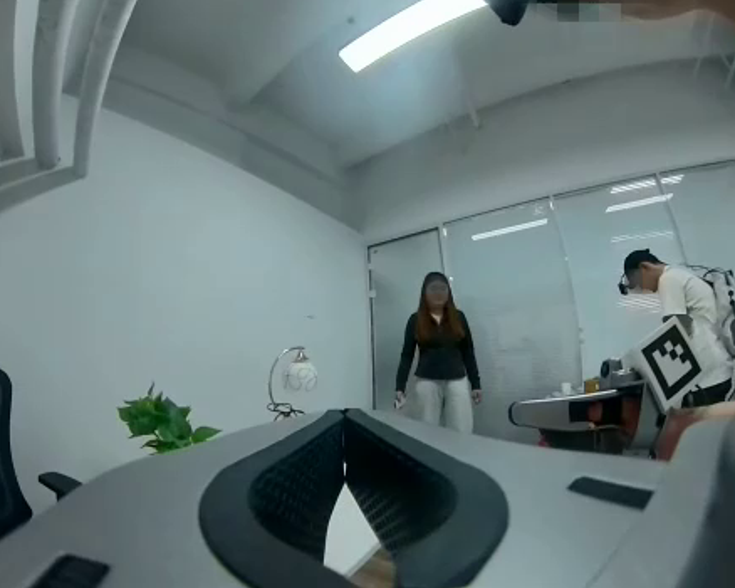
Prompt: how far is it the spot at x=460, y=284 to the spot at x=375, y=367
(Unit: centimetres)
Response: About 128.5 cm

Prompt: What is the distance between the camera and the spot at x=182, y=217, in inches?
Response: About 52.0 in

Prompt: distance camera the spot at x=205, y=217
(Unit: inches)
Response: About 57.4 in

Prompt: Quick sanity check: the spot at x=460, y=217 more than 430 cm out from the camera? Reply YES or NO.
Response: NO

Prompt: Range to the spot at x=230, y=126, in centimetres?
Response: About 180.8 cm

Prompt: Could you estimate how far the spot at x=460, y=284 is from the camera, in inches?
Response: About 94.4 in

